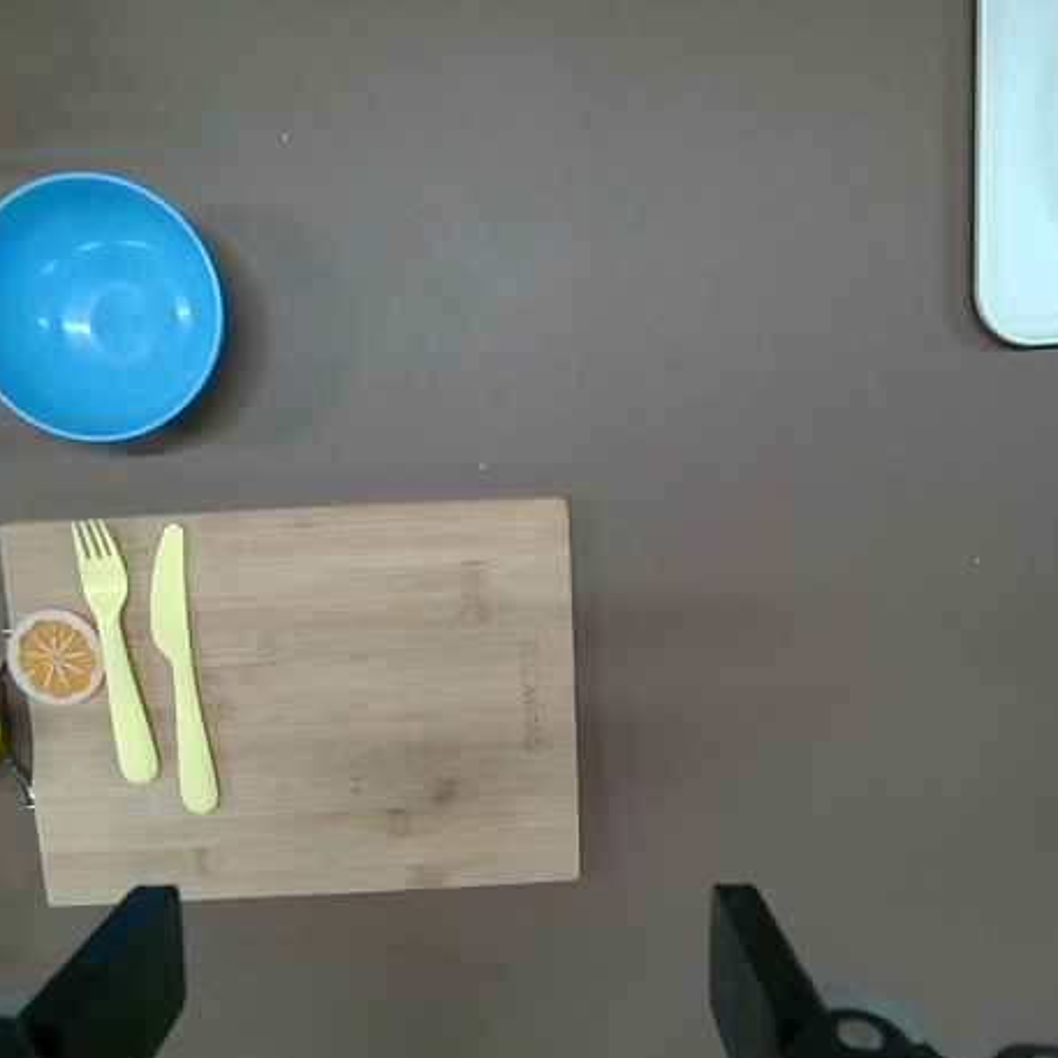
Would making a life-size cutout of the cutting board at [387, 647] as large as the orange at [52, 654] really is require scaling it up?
no
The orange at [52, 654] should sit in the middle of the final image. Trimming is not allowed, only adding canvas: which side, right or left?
left
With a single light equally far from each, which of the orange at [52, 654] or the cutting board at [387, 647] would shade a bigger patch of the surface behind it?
the cutting board
